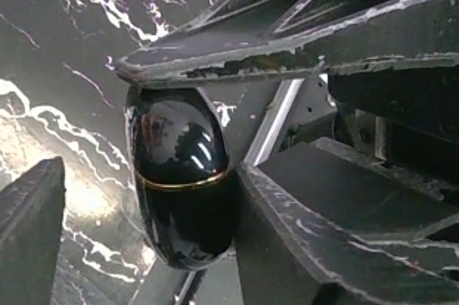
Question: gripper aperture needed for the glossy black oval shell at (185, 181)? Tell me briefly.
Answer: The width across the glossy black oval shell at (185, 181) works out to 22mm.

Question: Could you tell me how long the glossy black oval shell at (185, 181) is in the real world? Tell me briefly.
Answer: The physical length of the glossy black oval shell at (185, 181) comes to roughly 44mm.

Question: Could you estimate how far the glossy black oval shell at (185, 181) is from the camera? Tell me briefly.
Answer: From the viewpoint of this photo, the glossy black oval shell at (185, 181) is 127mm away.

